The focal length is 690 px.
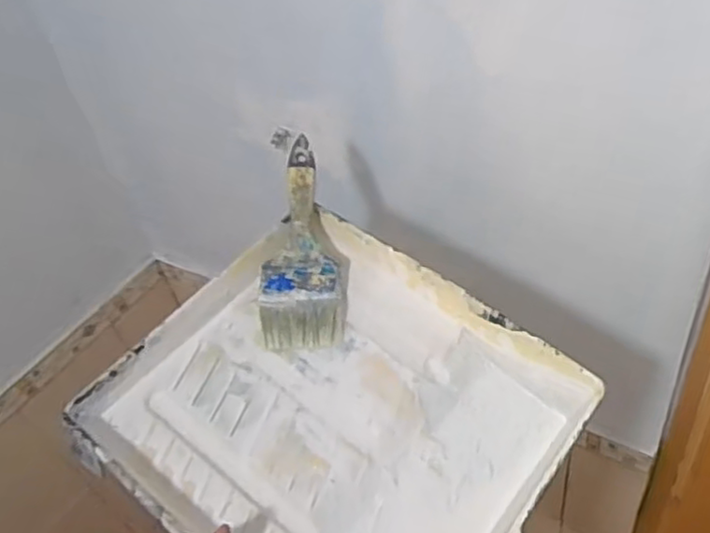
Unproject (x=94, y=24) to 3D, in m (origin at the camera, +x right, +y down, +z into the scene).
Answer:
(-0.380, -0.361, 1.108)

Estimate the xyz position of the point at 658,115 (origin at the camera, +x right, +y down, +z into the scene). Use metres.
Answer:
(0.269, -0.132, 0.582)

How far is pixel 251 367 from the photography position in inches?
24.76

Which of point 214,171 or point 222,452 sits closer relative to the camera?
point 222,452

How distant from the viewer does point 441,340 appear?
623 mm

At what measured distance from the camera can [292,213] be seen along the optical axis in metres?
0.684

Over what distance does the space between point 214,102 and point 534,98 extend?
758mm

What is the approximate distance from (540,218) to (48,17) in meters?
0.764

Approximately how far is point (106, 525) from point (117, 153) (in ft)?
2.365

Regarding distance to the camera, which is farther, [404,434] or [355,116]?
[355,116]

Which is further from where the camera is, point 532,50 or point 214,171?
point 214,171

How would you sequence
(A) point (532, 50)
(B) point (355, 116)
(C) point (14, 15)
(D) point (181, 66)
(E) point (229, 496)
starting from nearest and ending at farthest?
(E) point (229, 496), (A) point (532, 50), (B) point (355, 116), (C) point (14, 15), (D) point (181, 66)

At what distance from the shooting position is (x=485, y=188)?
749 millimetres

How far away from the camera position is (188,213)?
1.342 m

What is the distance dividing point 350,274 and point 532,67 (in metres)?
0.261

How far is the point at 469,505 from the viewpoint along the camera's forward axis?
559mm

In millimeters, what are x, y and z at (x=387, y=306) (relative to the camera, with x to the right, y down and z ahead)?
(36, 39, 661)

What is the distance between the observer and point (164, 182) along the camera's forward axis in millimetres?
1305

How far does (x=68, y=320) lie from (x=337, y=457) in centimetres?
85.9

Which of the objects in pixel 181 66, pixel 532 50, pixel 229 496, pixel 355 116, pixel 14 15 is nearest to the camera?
pixel 229 496

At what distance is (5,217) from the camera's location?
107.4 centimetres

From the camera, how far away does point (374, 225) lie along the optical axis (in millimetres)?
891

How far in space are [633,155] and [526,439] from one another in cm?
28.0
